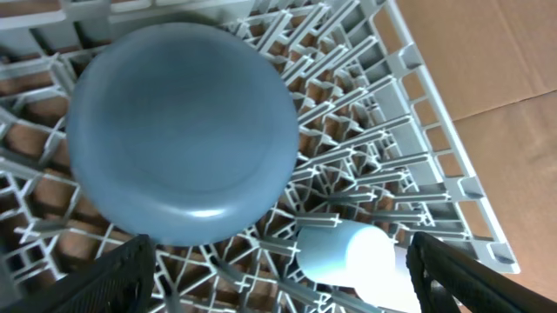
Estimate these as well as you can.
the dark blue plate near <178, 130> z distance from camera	8.1 in.
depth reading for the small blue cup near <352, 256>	10.0 in.
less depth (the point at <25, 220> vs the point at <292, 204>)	The point at <25, 220>.
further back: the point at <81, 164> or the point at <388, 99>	The point at <388, 99>.
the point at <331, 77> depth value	15.4 in.
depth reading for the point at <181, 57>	8.4 in.
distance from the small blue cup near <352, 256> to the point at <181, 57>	8.7 in.
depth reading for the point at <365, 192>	12.9 in.
